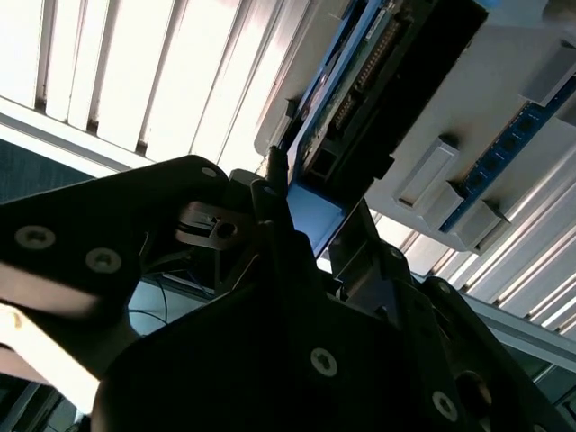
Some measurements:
The surface at (505, 238) and the surface at (44, 94) are 39 cm apart.
The surface at (201, 34) and the surface at (113, 359) are 23 cm apart.
The surface at (478, 149) and the surface at (408, 212) are 7 cm apart.
The surface at (201, 34) appears at a camera distance of 24 cm.
The depth of the surface at (48, 241) is 7 cm.
